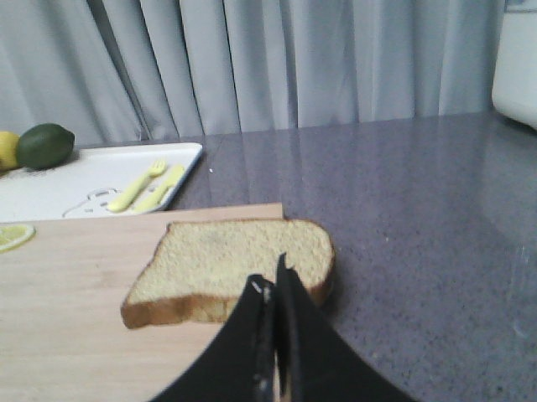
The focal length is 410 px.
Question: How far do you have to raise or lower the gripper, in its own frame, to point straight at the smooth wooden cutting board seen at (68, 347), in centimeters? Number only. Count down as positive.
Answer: 11.3

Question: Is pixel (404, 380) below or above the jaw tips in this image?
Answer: below

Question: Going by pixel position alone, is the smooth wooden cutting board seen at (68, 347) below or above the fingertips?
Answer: below

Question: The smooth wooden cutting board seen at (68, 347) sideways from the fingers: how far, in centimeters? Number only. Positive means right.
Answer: -12.8

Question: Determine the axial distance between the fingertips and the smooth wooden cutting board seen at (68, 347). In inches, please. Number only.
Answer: 4.4

